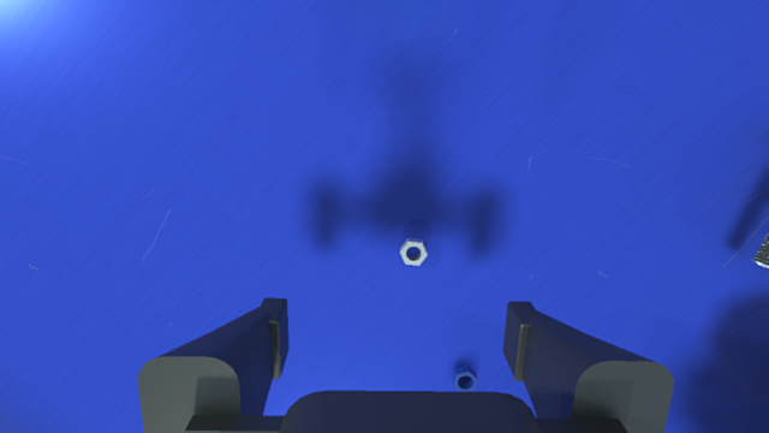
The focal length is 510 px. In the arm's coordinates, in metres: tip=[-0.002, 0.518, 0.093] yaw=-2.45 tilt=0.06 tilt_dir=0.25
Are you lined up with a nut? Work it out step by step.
Nut: at (412, 259)
Where the gripper would land: (398, 272)
Offset right in the picture ≈ 0.006 m
Offset up in the picture ≈ 0.007 m
Picture right, in the arm's axes = (cos(yaw), sin(yaw)) = (cos(-2.45), sin(-2.45)) = (-0.770, -0.638)
Picture up, in the arm's axes = (-sin(yaw), cos(yaw)) = (0.638, -0.770)
Move = offset right × picture right + offset up × picture up = 0.006 × (-0.770, -0.638) + 0.007 × (0.638, -0.770) = (0.000, -0.009) m
New position = tip + move = (-0.002, 0.518) + (0.000, -0.009) = (-0.002, 0.509) m
Distance to move = √(0.000² + (-0.009)²) = 0.009 m
Lined up (within 0.02 m)? 0.009 < 0.02, so yes
